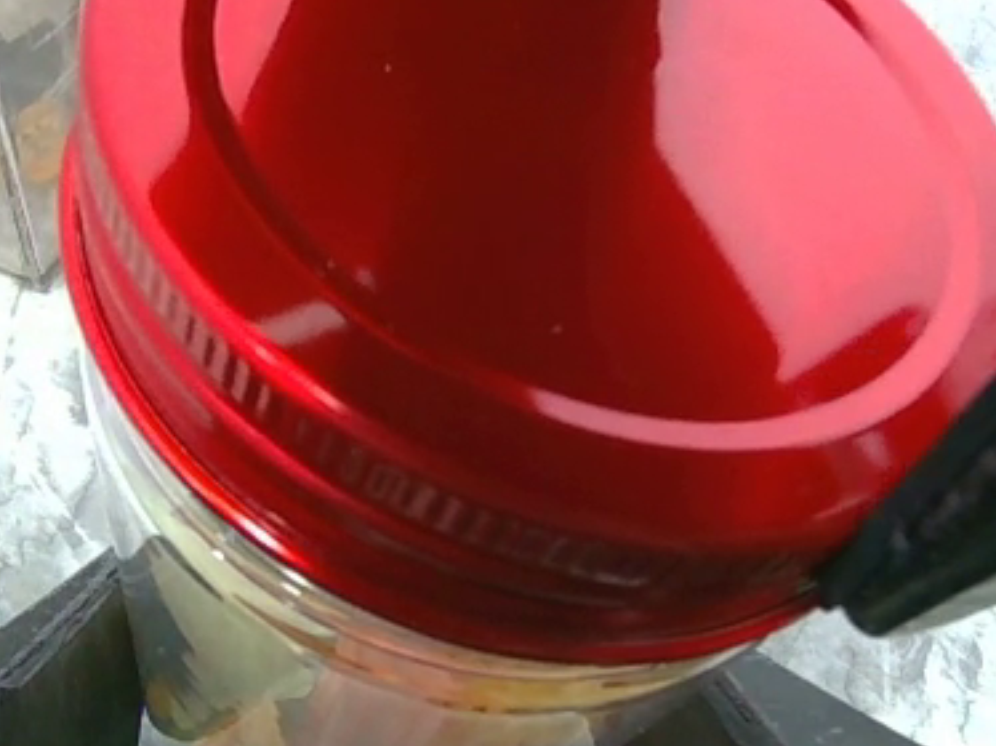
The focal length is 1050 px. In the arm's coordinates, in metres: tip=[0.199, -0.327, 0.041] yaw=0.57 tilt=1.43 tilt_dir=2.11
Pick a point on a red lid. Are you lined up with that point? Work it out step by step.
Red lid: at (547, 235)
Going straight down, the gripper lands at: (391, 586)
Offset right in the picture ≈ -0.006 m (measured in the arm's xy plane; from this camera angle, the point appears right of the landing spot)
Offset up in the picture ≈ -0.024 m (measured in the arm's xy plane; from this camera angle, the point appears above the landing spot)
Picture right, in the arm's axes = (cos(yaw), sin(yaw)) = (cos(0.57), sin(0.57)) = (0.842, 0.540)
Picture up, in the arm's axes = (-sin(yaw), cos(yaw)) = (-0.540, 0.842)
Move = offset right × picture right + offset up × picture up = -0.006 × (0.842, 0.540) + (-0.024) × (-0.540, 0.842) = (0.008, -0.023) m
Target = tip + move = (0.199, -0.327) + (0.008, -0.023) = (0.207, -0.350) m
Length of the move = √(0.008² + (-0.023)²) = 0.024 m
Lined up (within 0.02 m)? 0.024 ≥ 0.02, so no
